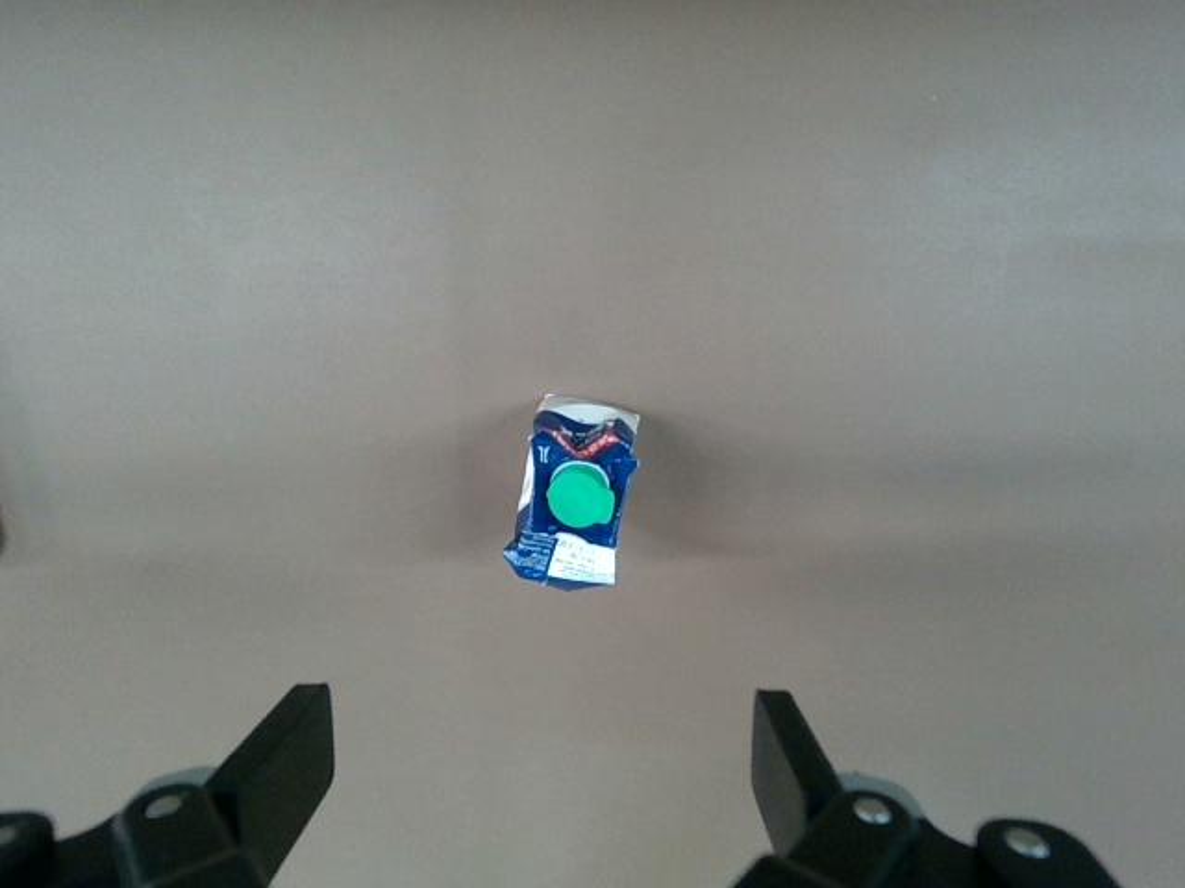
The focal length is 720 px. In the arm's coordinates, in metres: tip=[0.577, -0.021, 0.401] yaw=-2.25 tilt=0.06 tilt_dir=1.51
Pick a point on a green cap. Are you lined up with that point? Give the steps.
Green cap: pixel (582, 500)
Going straight down, the gripper lands at: (590, 502)
Error right in the picture ~ -0.004 m
Error up in the picture ~ 0.002 m
Picture right, in the arm's axes = (cos(yaw), sin(yaw)) = (cos(-2.25), sin(-2.25)) = (-0.628, -0.778)
Picture up, in the arm's axes = (-sin(yaw), cos(yaw)) = (0.778, -0.628)
Move = error right * picture right + error up * picture up = -0.004 * (-0.628, -0.778) + 0.002 * (0.778, -0.628) = (0.004, 0.002) m
Goal = tip + move = (0.577, -0.021) + (0.004, 0.002) = (0.581, -0.019) m
Length of the move = sqrt(0.004**2 + 0.002**2) = 0.004 m
Lined up (within 0.02 m)? 0.004 < 0.02, so yes
